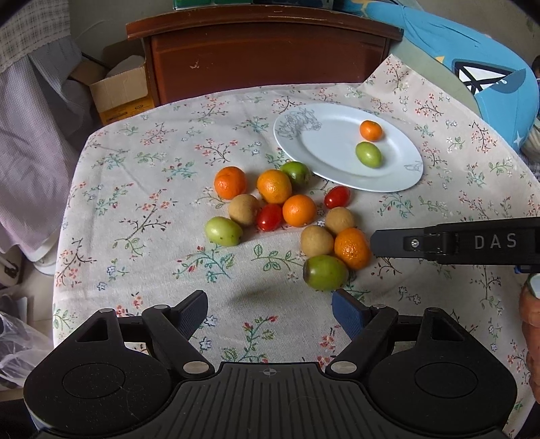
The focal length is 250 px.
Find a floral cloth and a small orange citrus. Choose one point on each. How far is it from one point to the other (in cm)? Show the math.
Floral cloth: pixel (134, 249), depth: about 20.6 cm
Small orange citrus: pixel (351, 247), depth: about 19.0 cm
Offset across the image: about 18.8 cm
Depth offset = 20.6 - 19.0 = 1.6 cm
Total distance = sqrt(offset across the image^2 + depth offset^2) = sqrt(18.8^2 + 1.6^2) = 18.9 cm
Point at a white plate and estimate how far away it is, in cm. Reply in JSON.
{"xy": [321, 136], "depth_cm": 31.9}
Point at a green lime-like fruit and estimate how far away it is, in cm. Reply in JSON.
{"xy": [368, 153], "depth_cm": 27.3}
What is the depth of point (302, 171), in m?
0.243
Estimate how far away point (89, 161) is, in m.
0.279
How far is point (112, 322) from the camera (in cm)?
7.7
